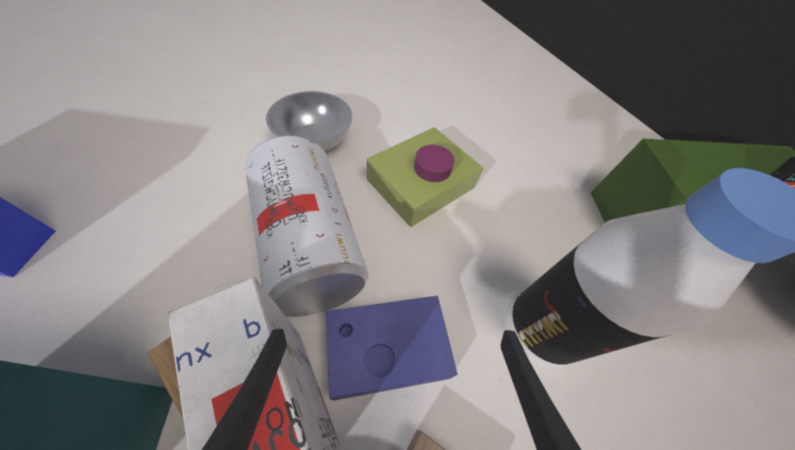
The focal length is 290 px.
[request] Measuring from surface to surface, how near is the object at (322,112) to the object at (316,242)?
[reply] 24 mm
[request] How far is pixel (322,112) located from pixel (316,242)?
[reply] 204 mm
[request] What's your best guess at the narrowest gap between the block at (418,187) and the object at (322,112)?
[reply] 38 mm
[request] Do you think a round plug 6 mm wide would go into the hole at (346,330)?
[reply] Yes
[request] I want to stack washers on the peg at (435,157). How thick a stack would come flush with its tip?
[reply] 12 mm
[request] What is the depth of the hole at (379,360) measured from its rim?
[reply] 5 mm
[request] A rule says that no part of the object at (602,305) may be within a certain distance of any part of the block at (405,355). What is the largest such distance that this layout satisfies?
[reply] 50 mm
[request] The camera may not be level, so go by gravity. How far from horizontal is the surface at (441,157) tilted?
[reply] 0 deg
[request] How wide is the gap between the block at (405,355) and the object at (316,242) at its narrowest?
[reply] 6 mm
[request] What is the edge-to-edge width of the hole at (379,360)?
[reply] 19 mm
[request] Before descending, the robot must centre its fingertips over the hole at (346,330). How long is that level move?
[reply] 34 mm
